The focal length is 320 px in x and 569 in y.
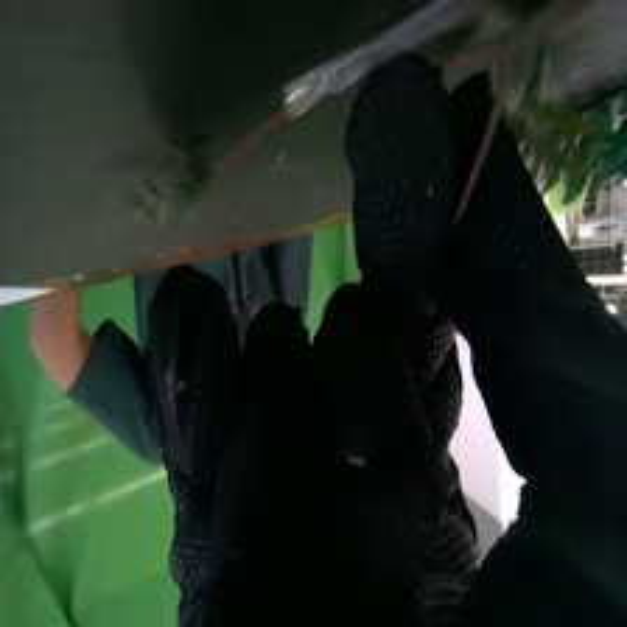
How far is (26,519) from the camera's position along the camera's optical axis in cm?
109.7

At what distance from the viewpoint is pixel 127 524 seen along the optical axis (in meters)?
1.253

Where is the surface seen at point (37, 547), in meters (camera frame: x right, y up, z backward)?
(-0.989, -0.471, -1.114)

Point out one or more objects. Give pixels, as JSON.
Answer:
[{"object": "thin stem", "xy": [477, 169]}]

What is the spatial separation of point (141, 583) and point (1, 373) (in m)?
0.652

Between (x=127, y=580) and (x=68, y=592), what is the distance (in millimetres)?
187

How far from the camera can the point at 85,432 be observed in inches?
46.30

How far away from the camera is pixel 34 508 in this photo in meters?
1.107

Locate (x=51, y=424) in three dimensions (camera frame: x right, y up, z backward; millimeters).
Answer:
(-950, -228, -1124)

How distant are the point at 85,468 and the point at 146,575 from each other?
344mm

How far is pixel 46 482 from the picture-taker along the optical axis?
112.1 centimetres

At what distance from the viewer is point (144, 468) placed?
4.214ft

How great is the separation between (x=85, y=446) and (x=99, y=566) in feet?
0.892

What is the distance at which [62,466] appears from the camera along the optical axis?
1144 millimetres

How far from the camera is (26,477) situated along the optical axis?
1094 mm
